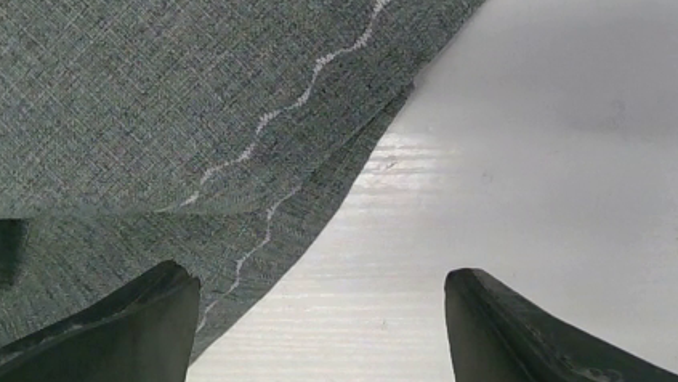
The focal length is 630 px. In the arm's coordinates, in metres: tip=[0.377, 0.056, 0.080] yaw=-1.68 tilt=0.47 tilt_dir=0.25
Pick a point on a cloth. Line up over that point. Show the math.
Cloth: at (125, 45)
Where the gripper would land: (356, 171)
Offset right in the picture ≈ -0.062 m
Offset up in the picture ≈ 0.043 m
Picture right, in the arm's axes = (cos(yaw), sin(yaw)) = (cos(-1.68), sin(-1.68)) = (-0.109, -0.994)
Picture up, in the arm's axes = (-sin(yaw), cos(yaw)) = (0.994, -0.109)
Move = offset right × picture right + offset up × picture up = -0.062 × (-0.109, -0.994) + 0.043 × (0.994, -0.109) = (0.049, 0.057) m
Goal = tip + move = (0.377, 0.056) + (0.049, 0.057) = (0.426, 0.113) m
Length of the move = √(0.049² + 0.057²) = 0.075 m
Lined up before the move (within 0.02 m)? 0.075 ≥ 0.02, so no
